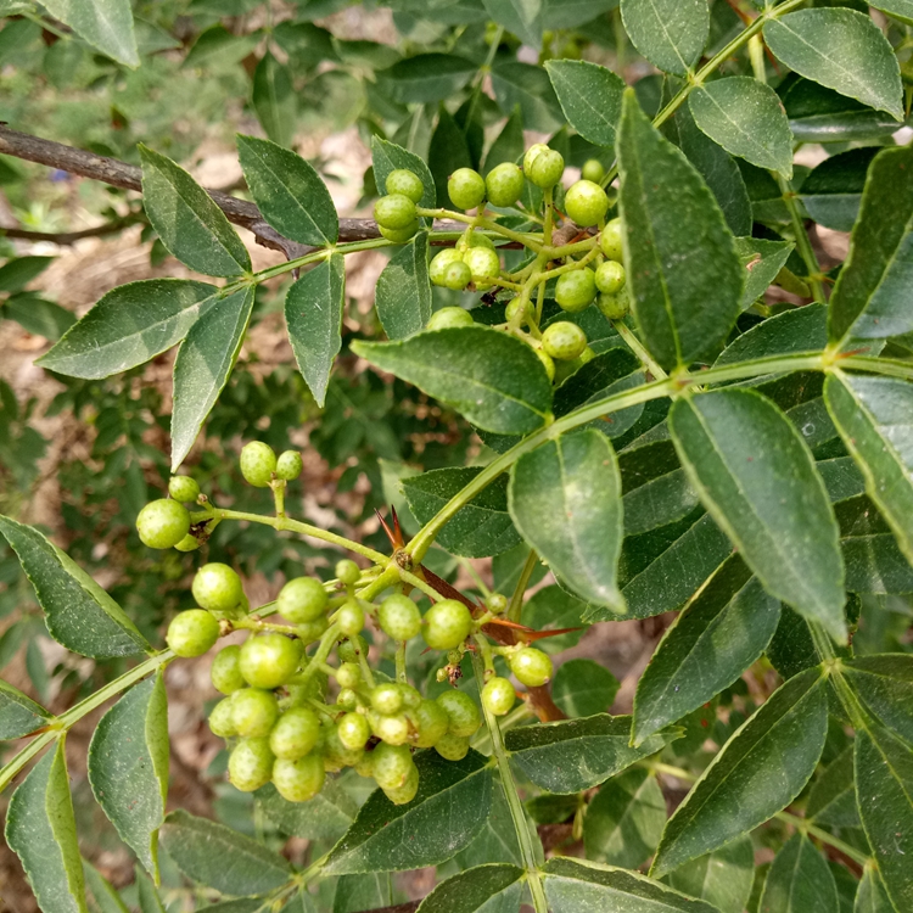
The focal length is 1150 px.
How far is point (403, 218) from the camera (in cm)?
12.2
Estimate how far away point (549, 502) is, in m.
0.095
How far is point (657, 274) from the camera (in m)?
0.095
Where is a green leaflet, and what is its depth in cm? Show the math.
Position in the image: (673, 247)
Opposite edges: (632, 91), (700, 357)
Size in the image = √((700 - 632)² + (357 - 91)²) = 275 px
True size ≈ 2.2 cm
Depth = focal length · true size / size in the image = 1150 · 2.2 / 275 = 9.2 cm
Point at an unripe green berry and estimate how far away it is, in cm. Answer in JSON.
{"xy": [269, 660], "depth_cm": 10.0}
